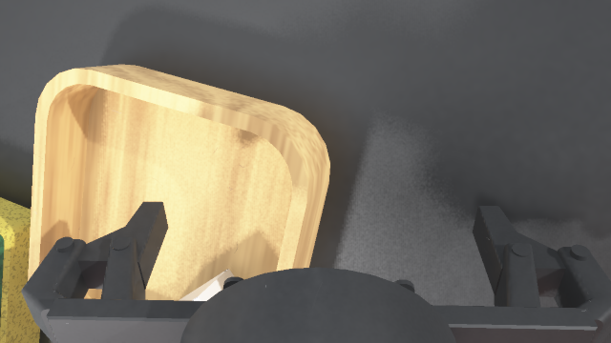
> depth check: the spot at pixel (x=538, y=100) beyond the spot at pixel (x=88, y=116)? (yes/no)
no
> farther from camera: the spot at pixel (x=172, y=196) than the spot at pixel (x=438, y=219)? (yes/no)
yes
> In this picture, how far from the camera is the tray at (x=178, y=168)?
~0.191 meters
